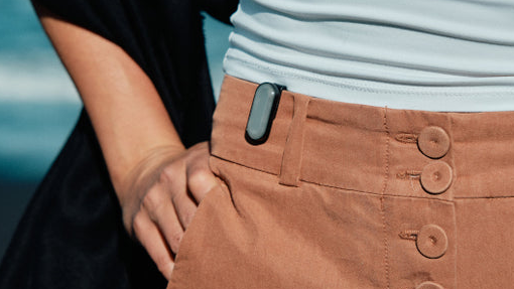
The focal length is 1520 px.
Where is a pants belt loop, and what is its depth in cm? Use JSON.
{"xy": [294, 144], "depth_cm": 100.7}
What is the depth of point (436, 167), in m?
0.975
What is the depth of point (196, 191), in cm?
106.0
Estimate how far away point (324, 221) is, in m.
0.995
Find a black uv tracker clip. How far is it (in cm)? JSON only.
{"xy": [262, 112], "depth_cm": 102.1}
